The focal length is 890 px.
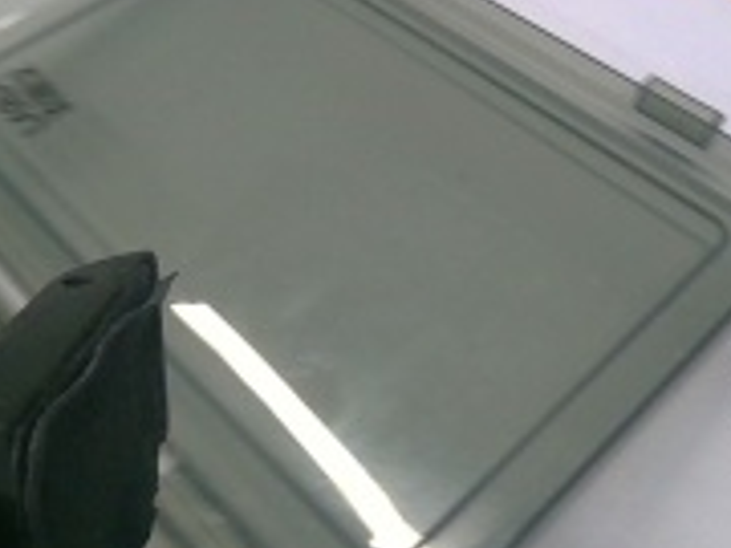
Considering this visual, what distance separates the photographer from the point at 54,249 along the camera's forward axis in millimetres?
222

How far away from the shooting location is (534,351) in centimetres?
19.2

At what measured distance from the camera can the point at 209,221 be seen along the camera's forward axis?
0.222 meters

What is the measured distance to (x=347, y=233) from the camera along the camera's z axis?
0.215 meters

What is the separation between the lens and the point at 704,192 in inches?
8.16

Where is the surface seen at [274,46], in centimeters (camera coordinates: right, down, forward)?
(-2.6, -6.5, 25.3)

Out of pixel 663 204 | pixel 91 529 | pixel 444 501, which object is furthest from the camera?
pixel 663 204

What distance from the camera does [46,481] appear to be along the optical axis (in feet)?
0.222

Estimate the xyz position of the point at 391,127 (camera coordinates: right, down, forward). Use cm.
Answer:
(0.7, -3.8, 23.0)

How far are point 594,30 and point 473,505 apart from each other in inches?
5.35

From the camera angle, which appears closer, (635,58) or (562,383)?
(562,383)

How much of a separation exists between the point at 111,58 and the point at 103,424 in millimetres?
203

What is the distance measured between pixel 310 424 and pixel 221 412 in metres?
0.020

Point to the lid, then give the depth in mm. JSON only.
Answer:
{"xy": [335, 213], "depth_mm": 219}

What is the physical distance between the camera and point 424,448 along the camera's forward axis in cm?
18.4

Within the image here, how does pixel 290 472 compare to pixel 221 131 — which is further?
pixel 221 131

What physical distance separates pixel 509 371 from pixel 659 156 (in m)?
0.069

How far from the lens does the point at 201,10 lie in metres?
0.265
